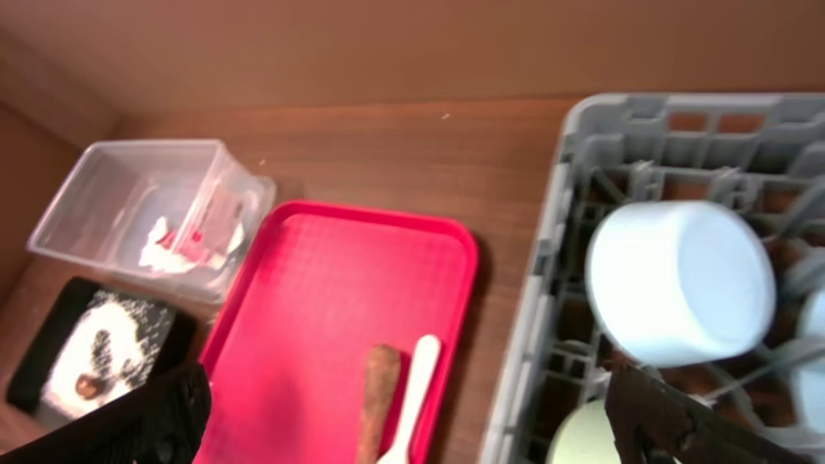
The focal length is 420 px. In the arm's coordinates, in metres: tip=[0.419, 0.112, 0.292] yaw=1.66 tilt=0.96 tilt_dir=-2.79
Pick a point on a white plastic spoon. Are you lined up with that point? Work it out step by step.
White plastic spoon: at (428, 347)
Spot straight below the gripper: (532, 429)
Error right in the picture ≈ -0.090 m
Error up in the picture ≈ 0.073 m
Picture right, in the arm's axes = (cos(yaw), sin(yaw)) = (cos(1.66), sin(1.66)) = (-0.089, 0.996)
Picture up, in the arm's axes = (-sin(yaw), cos(yaw)) = (-0.996, -0.089)
Move = error right × picture right + error up × picture up = -0.090 × (-0.089, 0.996) + 0.073 × (-0.996, -0.089) = (-0.065, -0.096) m
Target = tip + move = (0.419, 0.112) + (-0.065, -0.096) = (0.354, 0.016) m
Length of the move = √((-0.065)² + (-0.096)²) = 0.116 m
Lined up (within 0.02 m)? 0.116 ≥ 0.02, so no
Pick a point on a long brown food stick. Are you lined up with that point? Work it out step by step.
Long brown food stick: at (384, 356)
Spot straight below the gripper: (532, 429)
Error right in the picture ≈ -0.129 m
Error up in the picture ≈ 0.065 m
Picture right, in the arm's axes = (cos(yaw), sin(yaw)) = (cos(1.66), sin(1.66)) = (-0.089, 0.996)
Picture up, in the arm's axes = (-sin(yaw), cos(yaw)) = (-0.996, -0.089)
Move = error right × picture right + error up × picture up = -0.129 × (-0.089, 0.996) + 0.065 × (-0.996, -0.089) = (-0.053, -0.134) m
Target = tip + move = (0.419, 0.112) + (-0.053, -0.134) = (0.366, -0.022) m
Length of the move = √((-0.053)² + (-0.134)²) = 0.144 m
Lined up (within 0.02 m)? 0.144 ≥ 0.02, so no
